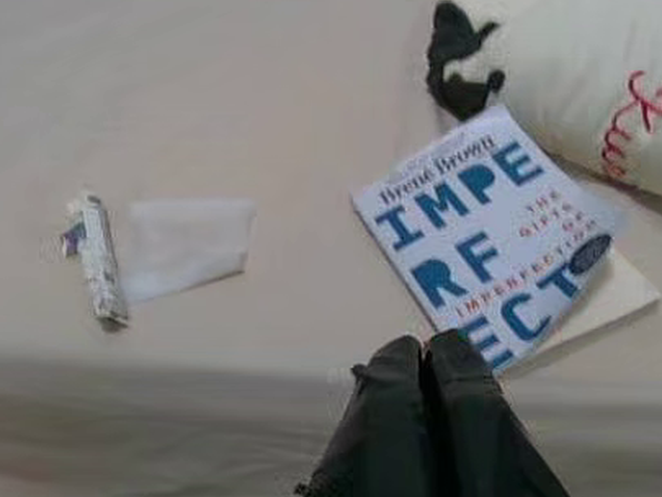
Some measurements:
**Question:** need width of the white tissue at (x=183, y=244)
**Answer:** ~4 inches

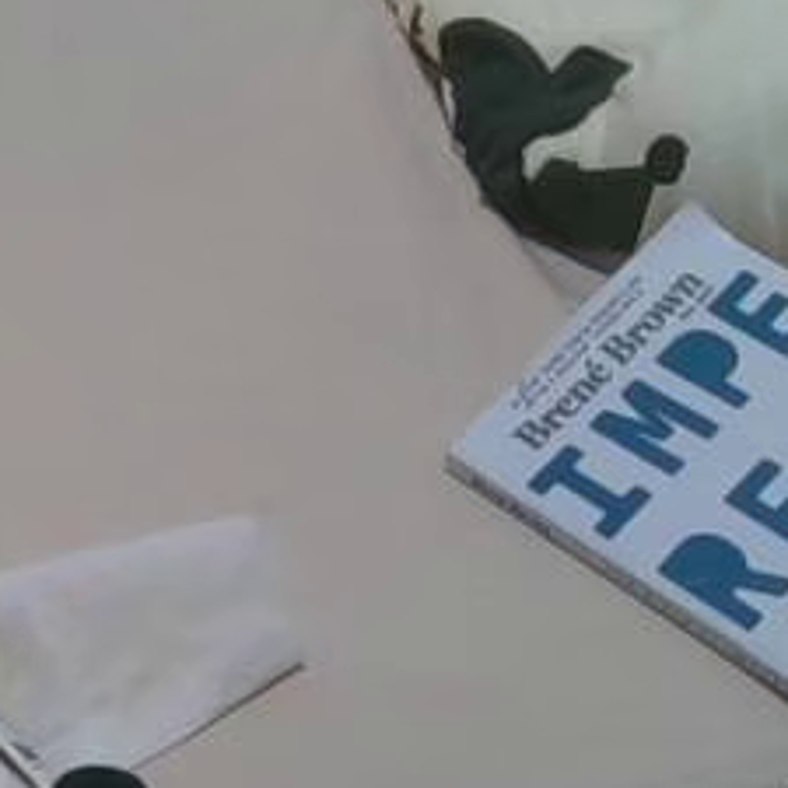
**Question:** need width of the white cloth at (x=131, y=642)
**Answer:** ~4 inches

